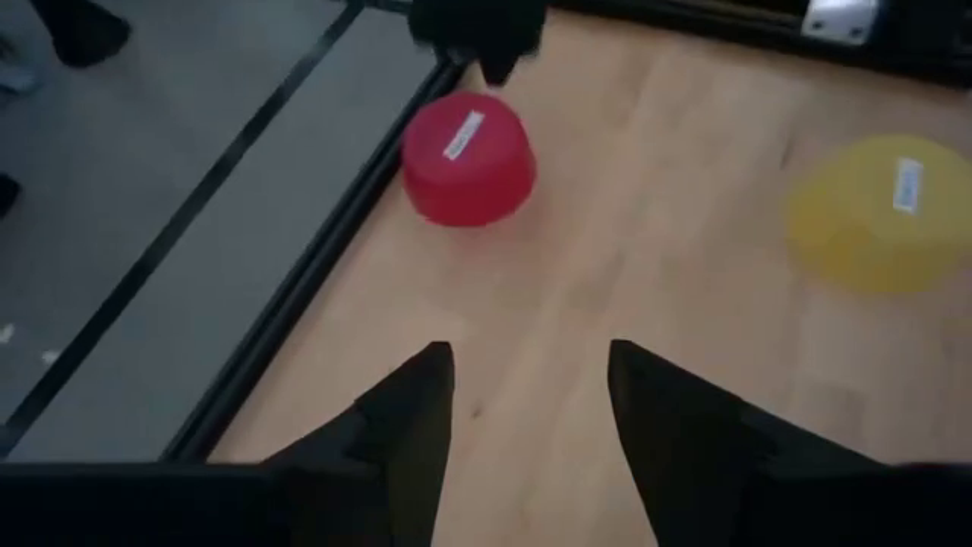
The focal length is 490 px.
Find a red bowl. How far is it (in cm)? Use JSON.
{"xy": [467, 160], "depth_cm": 38.9}
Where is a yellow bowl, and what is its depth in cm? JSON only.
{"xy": [890, 213], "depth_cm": 32.3}
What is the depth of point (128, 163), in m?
1.595
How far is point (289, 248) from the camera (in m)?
1.317
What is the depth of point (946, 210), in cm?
31.9
